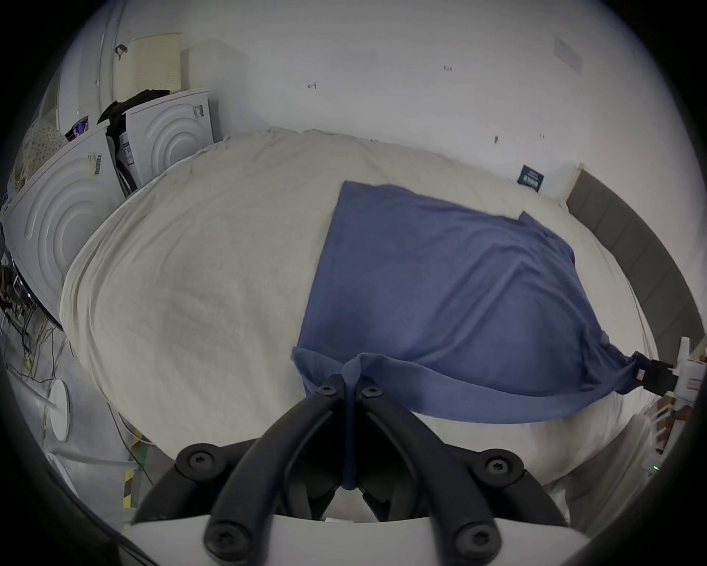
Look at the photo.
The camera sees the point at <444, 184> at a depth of 19.7 inches.
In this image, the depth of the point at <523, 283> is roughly 10.9 inches.
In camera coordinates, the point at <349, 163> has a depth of 20.1 inches.
